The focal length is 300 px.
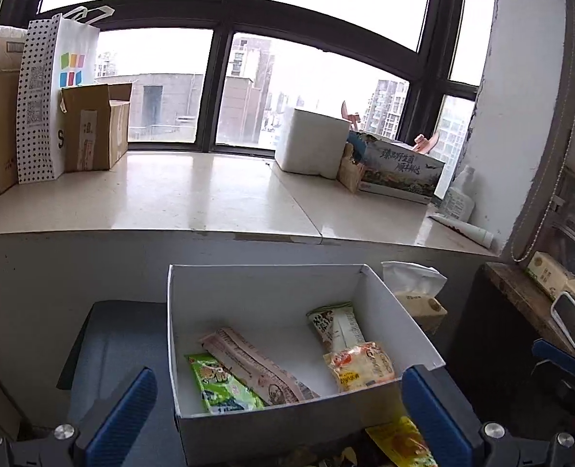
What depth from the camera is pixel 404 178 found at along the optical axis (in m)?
0.827

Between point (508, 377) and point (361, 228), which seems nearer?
point (361, 228)

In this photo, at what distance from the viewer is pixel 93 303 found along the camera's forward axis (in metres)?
0.408

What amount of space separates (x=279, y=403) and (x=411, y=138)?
1.043 meters

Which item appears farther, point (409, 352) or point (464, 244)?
point (464, 244)

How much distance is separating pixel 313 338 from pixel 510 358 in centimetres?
123.9

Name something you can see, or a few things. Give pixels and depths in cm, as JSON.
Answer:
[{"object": "open white cardboard box", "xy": [234, 295], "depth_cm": 38.8}, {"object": "blue-grey counter", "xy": [127, 333], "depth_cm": 37.0}]

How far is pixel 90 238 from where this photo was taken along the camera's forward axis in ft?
1.197

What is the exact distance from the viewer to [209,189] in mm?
580

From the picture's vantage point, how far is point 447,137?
91.2cm

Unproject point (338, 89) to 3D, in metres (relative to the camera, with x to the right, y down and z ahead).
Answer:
(0.174, -0.506, 0.938)

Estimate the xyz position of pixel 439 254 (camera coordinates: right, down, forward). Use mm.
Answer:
(325, 35, 574)

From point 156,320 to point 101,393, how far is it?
152mm

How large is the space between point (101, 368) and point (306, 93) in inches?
37.18

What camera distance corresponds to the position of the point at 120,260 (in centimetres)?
39.4

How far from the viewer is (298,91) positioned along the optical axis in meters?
0.911

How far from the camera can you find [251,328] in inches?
16.57

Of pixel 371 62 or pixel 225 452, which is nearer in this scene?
pixel 225 452
